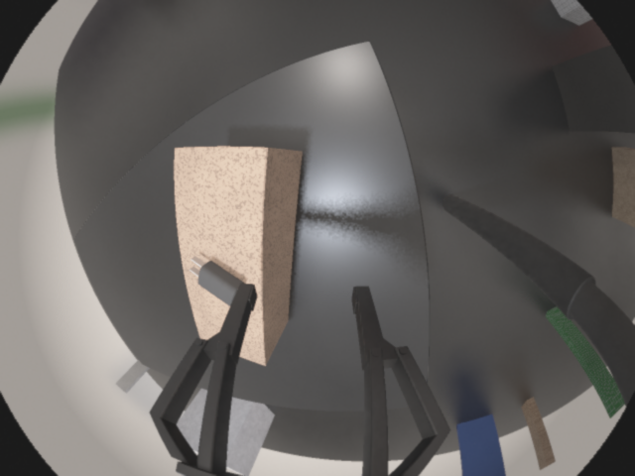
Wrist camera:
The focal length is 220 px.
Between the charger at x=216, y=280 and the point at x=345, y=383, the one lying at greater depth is the point at x=345, y=383.
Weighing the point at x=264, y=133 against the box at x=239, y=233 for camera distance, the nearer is the box at x=239, y=233.
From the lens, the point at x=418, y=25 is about 612 mm away.
